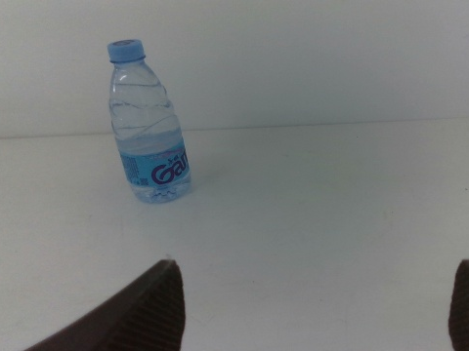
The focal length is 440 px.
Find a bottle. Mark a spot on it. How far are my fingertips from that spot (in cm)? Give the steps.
Where the fingertips would meet: at (318, 292), depth ≈ 11.9 cm
Bottle: at (145, 122), depth ≈ 44.0 cm
Ahead = object depth - fingertip depth = 44.0 - 11.9 = 32.1 cm
Right of the fingertips ≈ -15.4 cm
Down from the fingertips ≈ -8.4 cm
Total distance = √(ahead² + right² + down²) = √(32.1² + (-15.4)² + (-8.4)²) = 36.6 cm
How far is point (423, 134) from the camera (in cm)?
60.6
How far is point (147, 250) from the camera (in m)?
0.41
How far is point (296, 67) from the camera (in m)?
0.61
